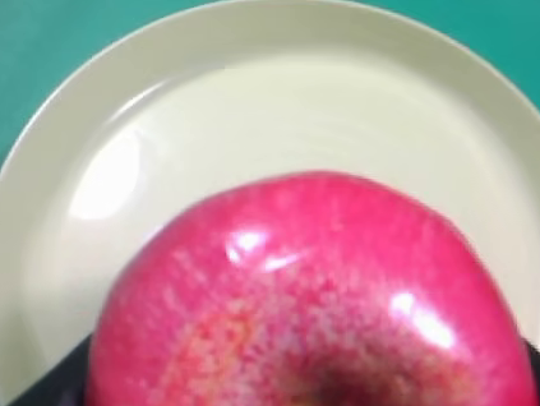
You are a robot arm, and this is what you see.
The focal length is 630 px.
The camera depth at the spot at pixel [409, 111] is 233 mm.
Looking at the spot at pixel [197, 369] and the spot at pixel [98, 216], what sits nearer the lens is the spot at pixel [197, 369].
The range from the camera to the spot at pixel [204, 150] is 225 mm.
The camera sees the spot at pixel [354, 21] at a depth of 237 mm.
The photo places the spot at pixel [456, 73] at a depth of 229 mm.
The spot at pixel [93, 42] has a depth from the camera of 252 mm.
